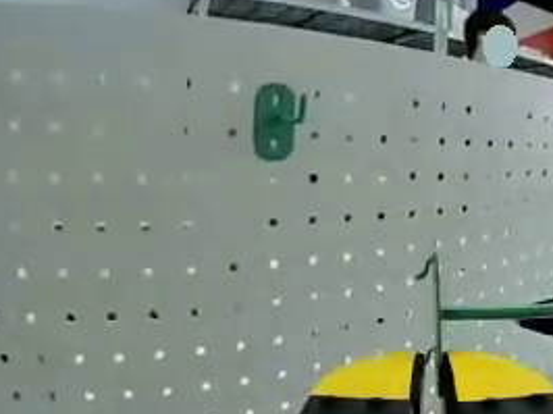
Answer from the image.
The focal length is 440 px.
1. i need the depth for the point at (169, 398)
It's about 25.8 cm away.
2. What's the depth to the point at (208, 350)?
Approximately 26.3 cm.
3. am i right that the point at (393, 410) is further from camera than the point at (258, 238)
Write 1 for yes and 0 for no.
0
4. How much more distant from the viewpoint is the point at (350, 269) than the point at (466, 392)?
21.1 cm behind.
5. Distance of the point at (119, 161) from the lens?
Approximately 23.2 cm.
